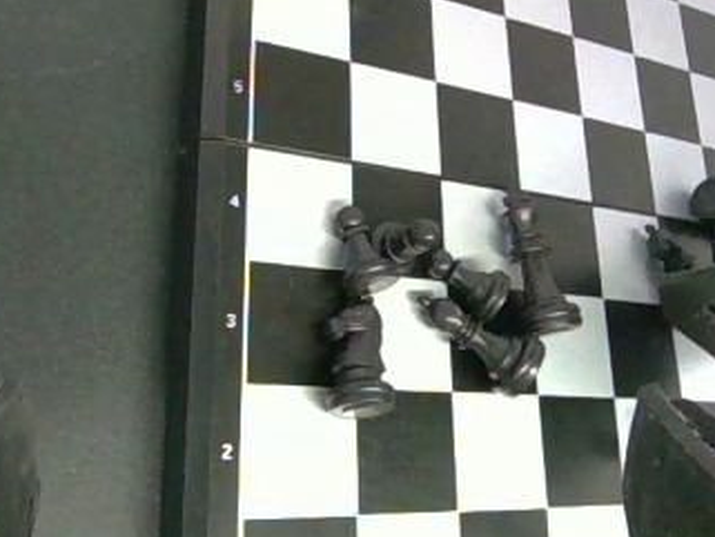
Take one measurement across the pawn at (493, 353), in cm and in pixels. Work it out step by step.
Actual span ≈ 3.0 cm
Opposite edges: (438, 329), (538, 373)
Span in the image = √((538 − 438)² + (373 − 329)²) = 109 px
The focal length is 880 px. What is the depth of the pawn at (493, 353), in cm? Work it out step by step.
Distance = focal length × actual span ÷ span in the image = 880 × 3.0 ÷ 109 = 24.2 cm
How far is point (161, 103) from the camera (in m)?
0.248
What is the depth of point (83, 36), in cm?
24.3
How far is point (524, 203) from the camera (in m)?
0.270
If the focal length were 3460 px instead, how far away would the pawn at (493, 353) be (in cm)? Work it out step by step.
Distance = focal length × actual span ÷ span in the image = 3460 × 3.0 ÷ 109 = 95.2 cm
